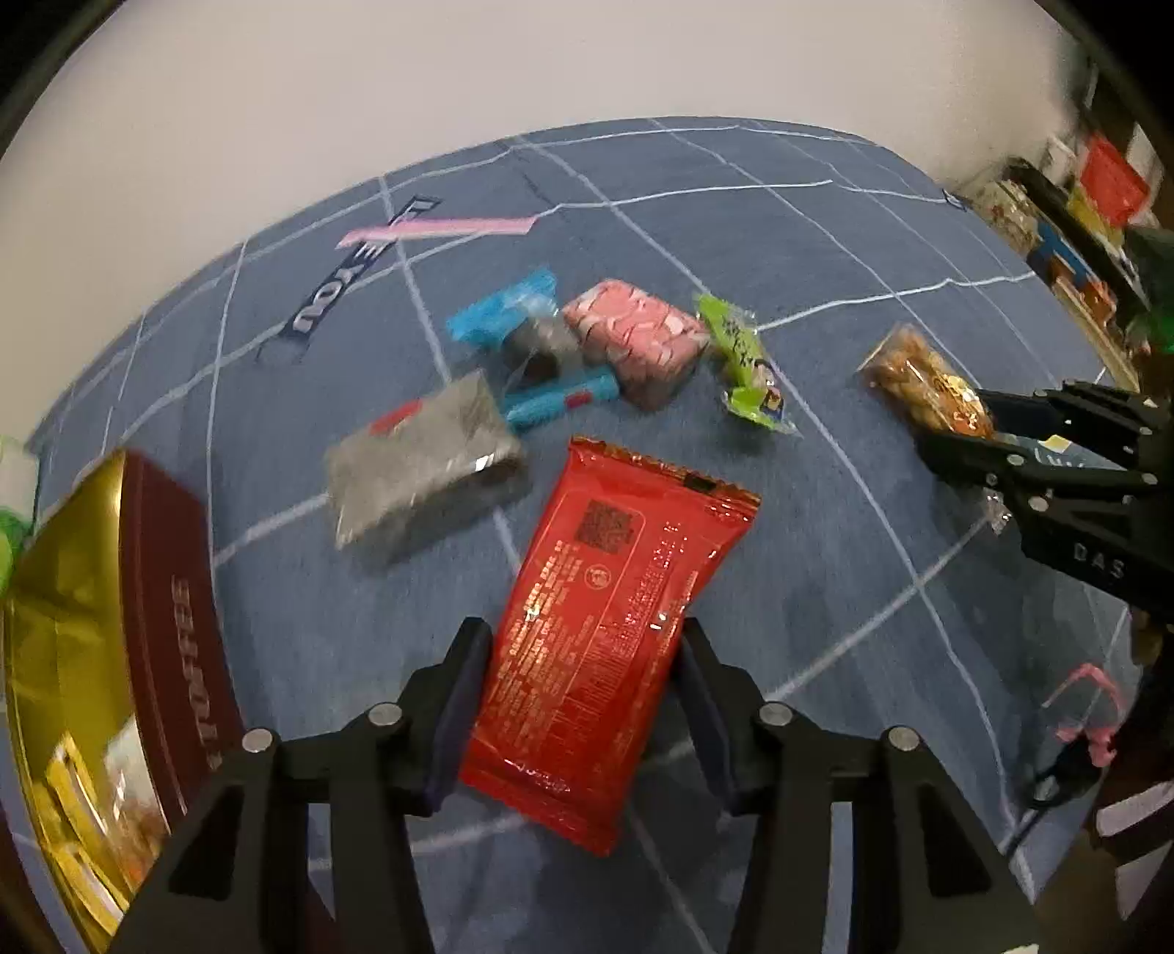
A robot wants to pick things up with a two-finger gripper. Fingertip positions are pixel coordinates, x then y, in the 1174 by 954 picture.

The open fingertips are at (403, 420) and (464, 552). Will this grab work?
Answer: Yes

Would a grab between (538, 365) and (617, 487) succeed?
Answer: No

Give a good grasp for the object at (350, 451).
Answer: [[442, 376], [451, 607]]

